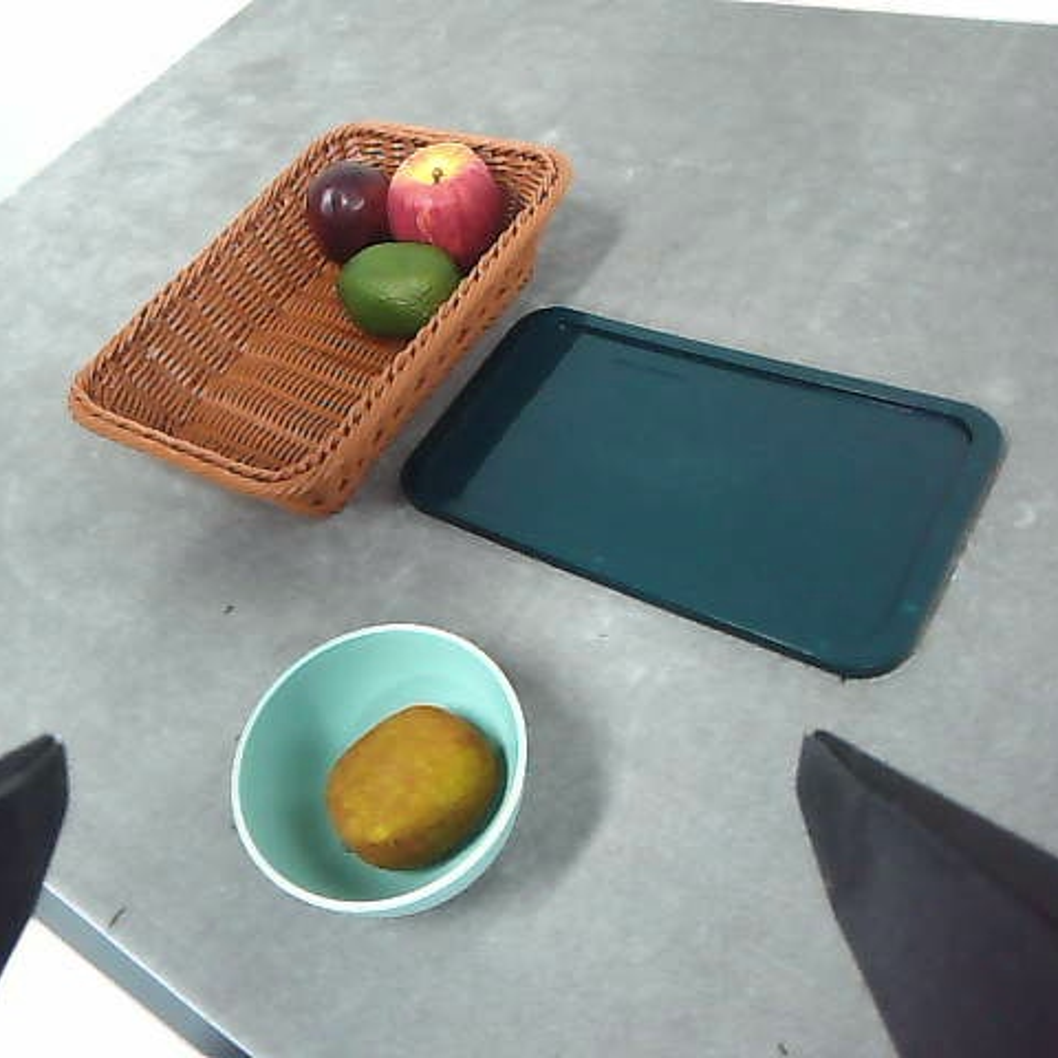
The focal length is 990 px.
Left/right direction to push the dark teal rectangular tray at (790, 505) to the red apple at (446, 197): left.
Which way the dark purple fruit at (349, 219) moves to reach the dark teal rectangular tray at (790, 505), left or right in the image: right.
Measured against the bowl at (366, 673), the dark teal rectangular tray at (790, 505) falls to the right in the image.
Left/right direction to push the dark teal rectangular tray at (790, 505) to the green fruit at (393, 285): left.
